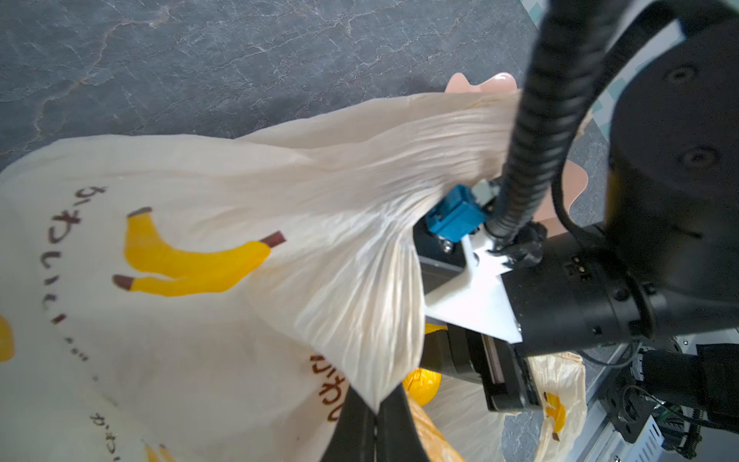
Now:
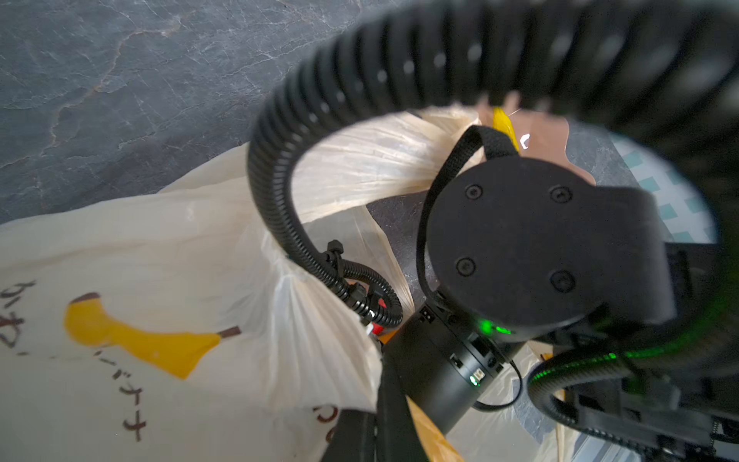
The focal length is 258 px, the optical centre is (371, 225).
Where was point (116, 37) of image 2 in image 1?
[102, 28]
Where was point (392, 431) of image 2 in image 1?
on the gripper
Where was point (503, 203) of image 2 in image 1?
moved
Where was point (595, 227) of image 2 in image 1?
moved
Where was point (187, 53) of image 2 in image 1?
[176, 45]
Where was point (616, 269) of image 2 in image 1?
moved
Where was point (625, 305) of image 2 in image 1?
moved
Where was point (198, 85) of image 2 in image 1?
[187, 78]
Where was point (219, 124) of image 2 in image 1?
[210, 118]
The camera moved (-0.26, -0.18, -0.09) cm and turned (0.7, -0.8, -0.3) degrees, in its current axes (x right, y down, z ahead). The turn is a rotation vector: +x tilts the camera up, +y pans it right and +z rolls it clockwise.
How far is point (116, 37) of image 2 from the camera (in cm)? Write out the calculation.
Match in image 1: (102, 28)
Lens distortion: small, but non-square pixels can throw off triangulation
Depth by eye ~ 29.1 cm
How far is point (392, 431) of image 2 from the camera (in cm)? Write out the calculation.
Match in image 1: it moves with the camera, so can't triangulate
Depth by eye ~ 6.2 cm
